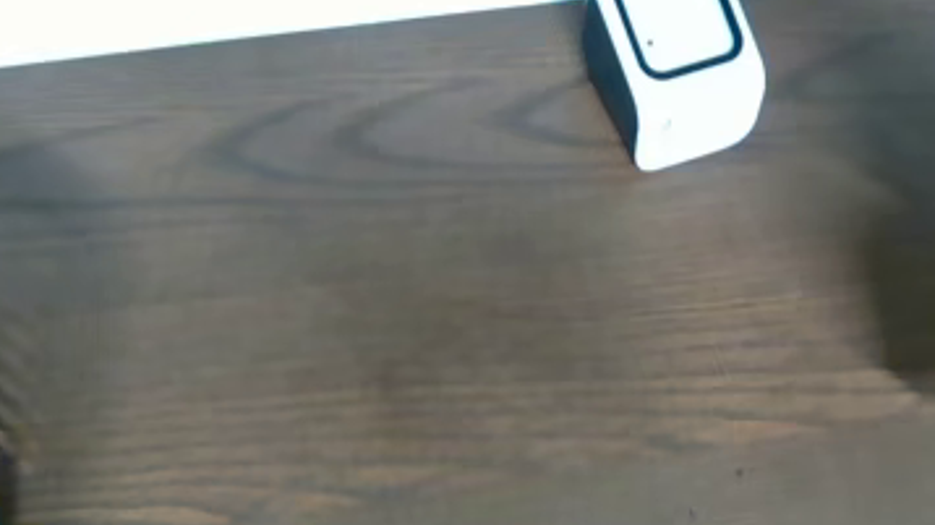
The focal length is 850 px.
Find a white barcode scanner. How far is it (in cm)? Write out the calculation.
Location: (675, 61)
Endpoints: (595, 82), (744, 19)
Size in the image = √((744 − 595)² + (82 − 19)²) = 162 px
Actual size ≈ 10.0 cm
Distance = focal length × actual size / size in the image = 850 × 10.0 / 162 = 52.5 cm
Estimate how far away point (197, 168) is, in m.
0.571
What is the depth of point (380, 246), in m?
0.547
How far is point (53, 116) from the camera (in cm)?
58.8
